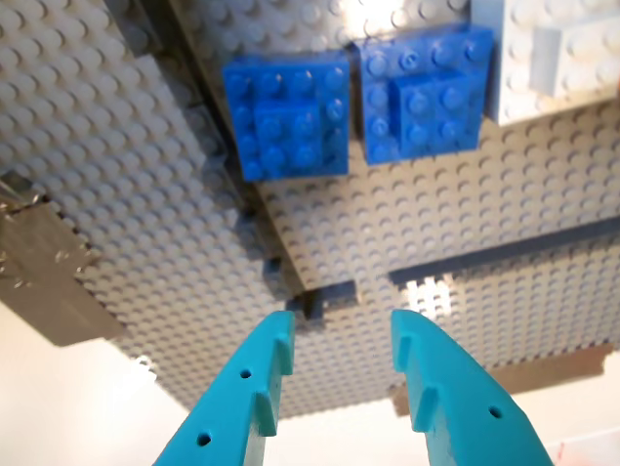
From the viewpoint of this photo, the surface at (321, 67) is 7.7 centimeters away.
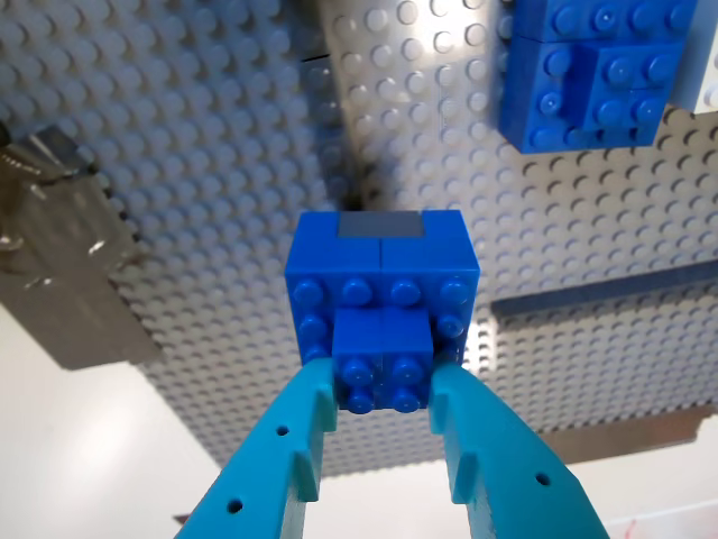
From the viewpoint of this photo, the surface at (101, 54) is 9.4 centimeters away.
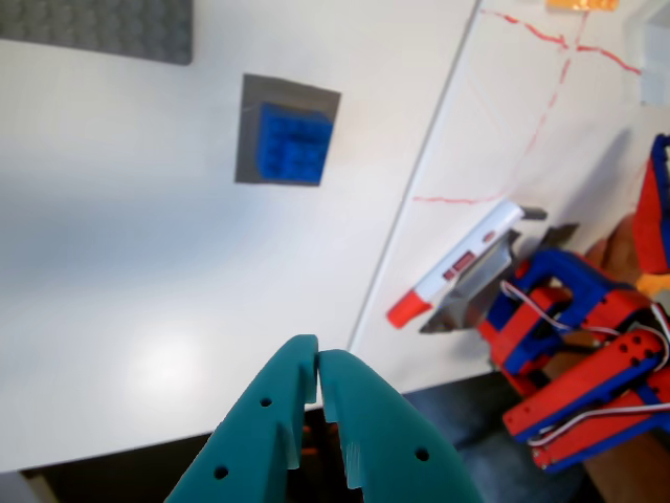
From the viewpoint of this photo, the surface at (101, 90) is 14.4 centimeters away.
